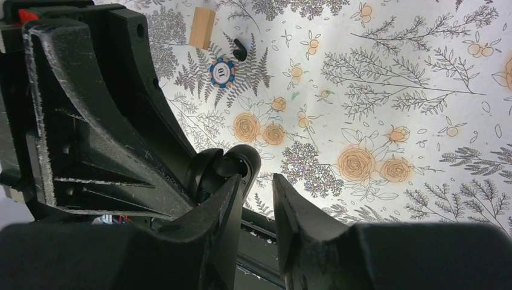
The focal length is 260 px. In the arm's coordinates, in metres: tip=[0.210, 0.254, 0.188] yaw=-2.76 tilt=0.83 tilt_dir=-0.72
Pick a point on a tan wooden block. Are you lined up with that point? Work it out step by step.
Tan wooden block: at (203, 14)
Going straight down, the gripper lands at: (327, 141)
Error right in the picture ≈ -0.161 m
Error up in the picture ≈ 0.160 m
Picture right, in the arm's axes = (cos(yaw), sin(yaw)) = (cos(-2.76), sin(-2.76)) = (-0.928, -0.372)
Picture up, in the arm's axes = (-sin(yaw), cos(yaw)) = (0.372, -0.928)
Move = error right * picture right + error up * picture up = -0.161 * (-0.928, -0.372) + 0.160 * (0.372, -0.928) = (0.209, -0.089) m
Target = tip + move = (0.210, 0.254) + (0.209, -0.089) = (0.419, 0.165) m
Distance to move = sqrt(0.209^2 + (-0.089)^2) = 0.227 m
Lined up (within 0.02 m)? 0.227 >= 0.02, so no
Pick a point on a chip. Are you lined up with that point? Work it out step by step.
Chip: at (223, 67)
Going straight down, the gripper lands at: (327, 141)
Error right in the picture ≈ -0.141 m
Error up in the picture ≈ 0.092 m
Picture right, in the arm's axes = (cos(yaw), sin(yaw)) = (cos(-2.76), sin(-2.76)) = (-0.928, -0.372)
Picture up, in the arm's axes = (-sin(yaw), cos(yaw)) = (0.372, -0.928)
Move = error right * picture right + error up * picture up = -0.141 * (-0.928, -0.372) + 0.092 * (0.372, -0.928) = (0.165, -0.033) m
Target = tip + move = (0.210, 0.254) + (0.165, -0.033) = (0.375, 0.221) m
Distance to move = sqrt(0.165^2 + (-0.033)^2) = 0.168 m
Lined up (within 0.02 m)? 0.168 >= 0.02, so no
